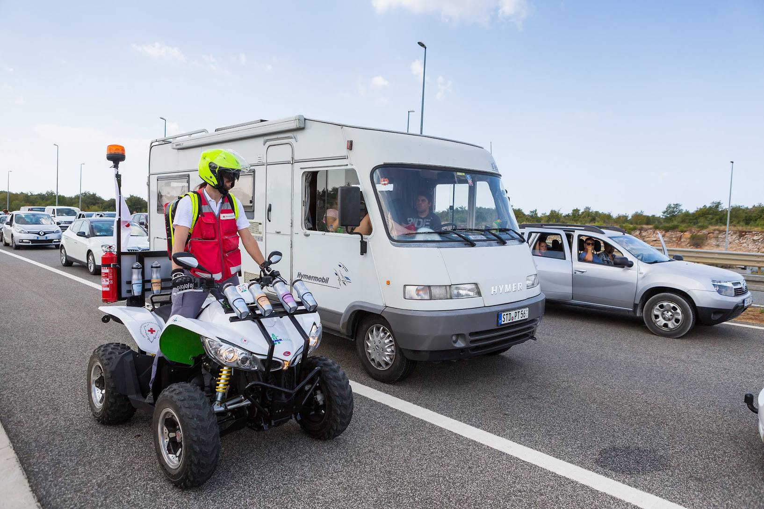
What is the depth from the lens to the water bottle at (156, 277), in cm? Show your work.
Opposite edges: (155, 261), (156, 294)
Real span across the view ≈ 30.4 cm
Span in pixels = √((156 - 155)² + (294 - 261)²) = 33 px
Focal length ≈ 520 px
Distance from the camera = focal length · real span / span in pixels = 520 · 30.4 / 33 = 479.0 cm
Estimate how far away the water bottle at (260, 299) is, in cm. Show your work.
Opposite edges: (252, 281), (269, 315)
Real span across the view ≈ 24.4 cm
Span in pixels = √((269 - 252)² + (315 - 281)²) = 38 px
Distance from the camera = focal length · real span / span in pixels = 520 · 24.4 / 38 = 333.9 cm
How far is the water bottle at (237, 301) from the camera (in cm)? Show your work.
Opposite edges: (225, 284), (246, 317)
Real span across the view ≈ 25.0 cm
Span in pixels = √((246 - 225)² + (317 - 284)²) = 39 px
Distance from the camera = focal length · real span / span in pixels = 520 · 25.0 / 39 = 333.3 cm
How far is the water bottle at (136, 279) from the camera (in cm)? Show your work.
Opposite edges: (137, 261), (136, 296)
Real span across the view ≈ 31.4 cm
Span in pixels = √((137 - 136)² + (296 - 261)²) = 35 px
Distance from the camera = focal length · real span / span in pixels = 520 · 31.4 / 35 = 466.5 cm
